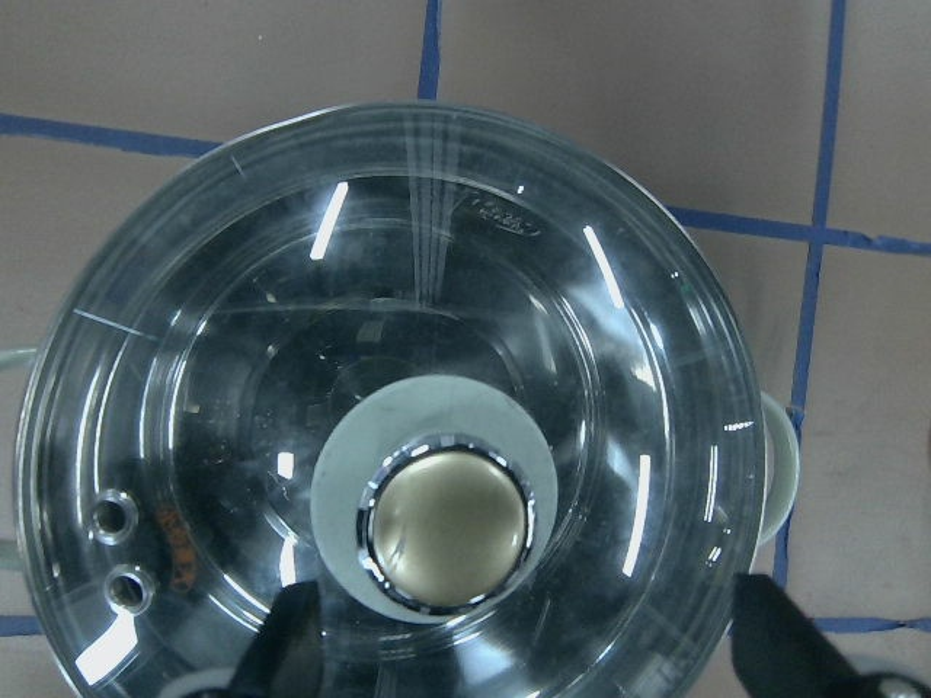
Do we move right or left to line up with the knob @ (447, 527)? left
